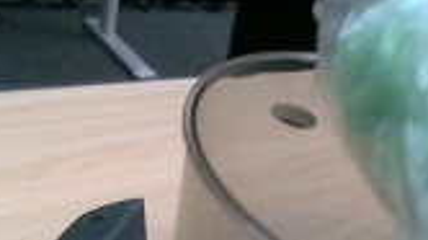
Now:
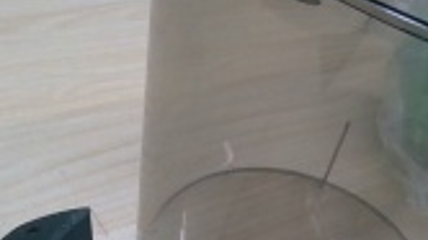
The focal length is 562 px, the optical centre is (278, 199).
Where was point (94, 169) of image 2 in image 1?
out of view
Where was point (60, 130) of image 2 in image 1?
out of view
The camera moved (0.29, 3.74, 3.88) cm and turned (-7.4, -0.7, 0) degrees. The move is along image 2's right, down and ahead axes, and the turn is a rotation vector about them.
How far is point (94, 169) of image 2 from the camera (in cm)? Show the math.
Match in image 1: out of view, so can't triangulate
Depth ≈ 27.2 cm
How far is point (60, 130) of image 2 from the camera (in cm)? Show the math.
Match in image 1: out of view, so can't triangulate
Depth ≈ 28.5 cm
